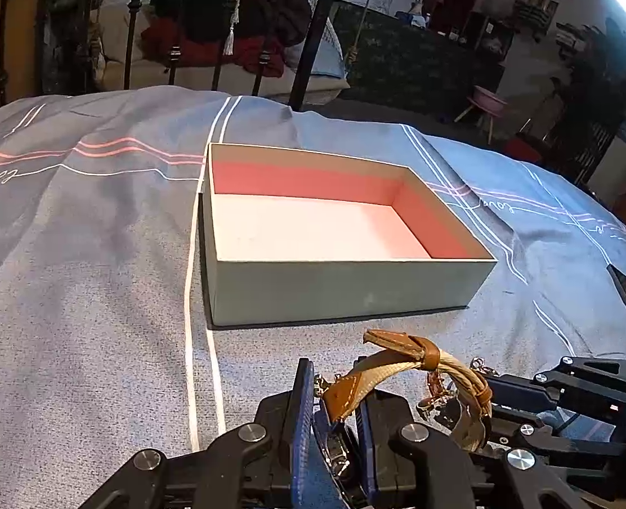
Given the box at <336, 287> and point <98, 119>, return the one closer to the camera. The box at <336, 287> is closer to the camera.
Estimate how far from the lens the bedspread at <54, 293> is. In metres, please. Approximately 0.164 m.
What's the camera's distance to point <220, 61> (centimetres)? About 71.5 cm.
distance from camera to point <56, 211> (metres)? That's 0.218 m.
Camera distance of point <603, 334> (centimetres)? I'd say 26.9 cm.
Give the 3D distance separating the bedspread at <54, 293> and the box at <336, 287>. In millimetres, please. roughly 171 mm
